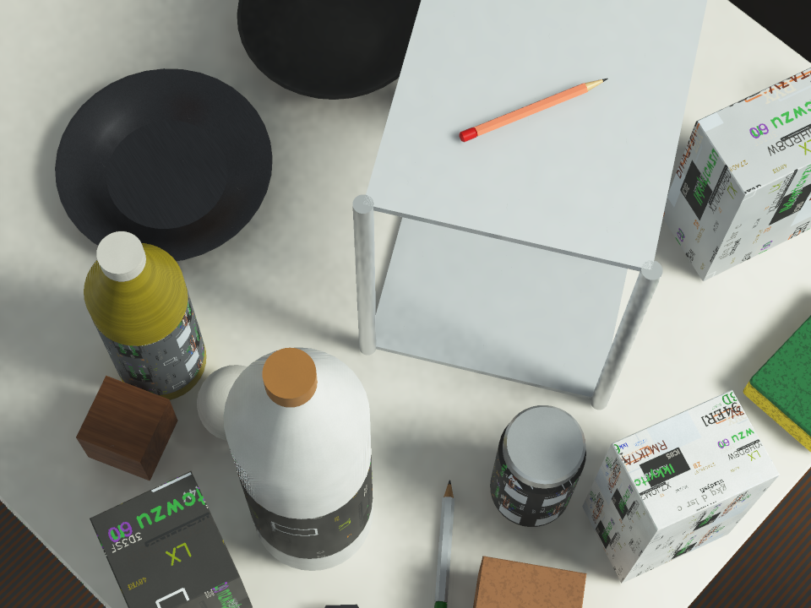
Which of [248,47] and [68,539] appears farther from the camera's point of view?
[248,47]

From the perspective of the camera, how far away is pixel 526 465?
1.05 metres

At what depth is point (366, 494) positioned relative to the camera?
41.22 inches

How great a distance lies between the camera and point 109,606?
1133 mm

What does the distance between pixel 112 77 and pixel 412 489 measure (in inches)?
16.79

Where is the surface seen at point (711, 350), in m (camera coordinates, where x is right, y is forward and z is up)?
(0.236, 1.211, -0.035)

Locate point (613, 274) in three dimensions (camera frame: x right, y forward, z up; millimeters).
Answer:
(163, 1227, 23)

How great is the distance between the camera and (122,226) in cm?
123.4

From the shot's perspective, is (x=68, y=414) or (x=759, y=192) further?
(x=68, y=414)

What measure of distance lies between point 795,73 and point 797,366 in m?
0.27

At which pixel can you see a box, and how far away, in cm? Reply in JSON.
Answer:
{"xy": [744, 178], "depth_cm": 109.1}

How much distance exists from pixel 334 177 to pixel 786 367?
1.255 feet

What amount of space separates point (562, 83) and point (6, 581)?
1.15 metres

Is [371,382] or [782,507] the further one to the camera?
[782,507]

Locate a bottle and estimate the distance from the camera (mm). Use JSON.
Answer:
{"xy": [144, 316], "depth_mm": 1051}

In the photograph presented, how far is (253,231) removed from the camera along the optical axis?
124.4 cm

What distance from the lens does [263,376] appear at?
87.0cm

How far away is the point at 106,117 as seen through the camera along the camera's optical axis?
1.26m

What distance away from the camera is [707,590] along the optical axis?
6.169 feet
